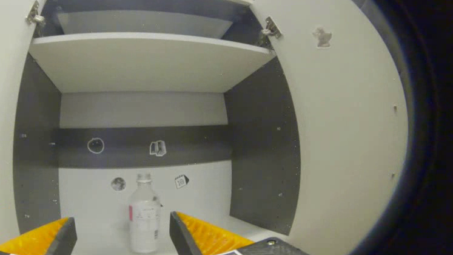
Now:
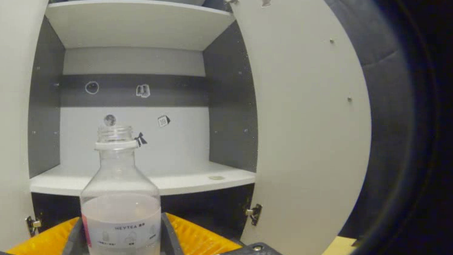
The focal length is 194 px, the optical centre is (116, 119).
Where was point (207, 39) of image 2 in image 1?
[234, 79]
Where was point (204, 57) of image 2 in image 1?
[226, 100]
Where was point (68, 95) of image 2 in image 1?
[67, 155]
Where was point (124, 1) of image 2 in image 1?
[138, 36]
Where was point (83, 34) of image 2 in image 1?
[83, 78]
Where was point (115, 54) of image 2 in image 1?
[122, 100]
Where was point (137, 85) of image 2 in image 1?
[150, 141]
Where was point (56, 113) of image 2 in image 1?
[52, 176]
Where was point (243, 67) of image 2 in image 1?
[283, 122]
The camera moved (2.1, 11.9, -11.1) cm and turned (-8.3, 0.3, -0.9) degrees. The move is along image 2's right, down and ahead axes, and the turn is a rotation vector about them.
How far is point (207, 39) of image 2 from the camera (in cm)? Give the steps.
Match in image 1: (234, 79)
Lens distortion: too large to triangulate
Depth ≈ 54.8 cm
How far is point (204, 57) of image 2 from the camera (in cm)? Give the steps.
Match in image 1: (226, 100)
Lens distortion: too large to triangulate
Depth ≈ 63.0 cm
